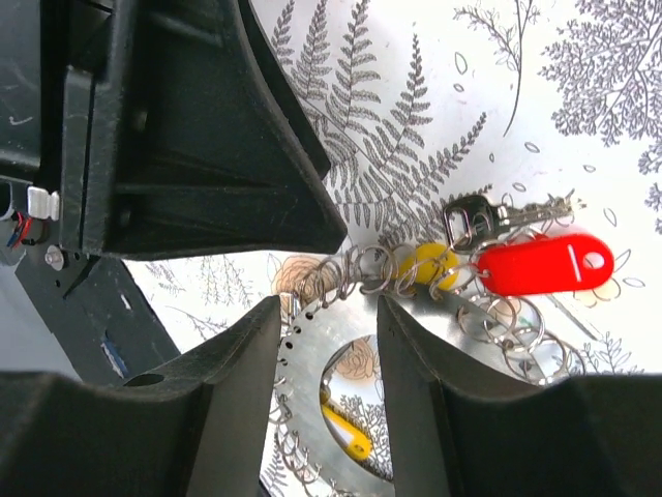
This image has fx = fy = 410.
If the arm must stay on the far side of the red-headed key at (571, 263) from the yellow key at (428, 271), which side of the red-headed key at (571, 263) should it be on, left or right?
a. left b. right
b

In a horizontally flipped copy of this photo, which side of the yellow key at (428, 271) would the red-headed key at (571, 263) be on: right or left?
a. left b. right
a

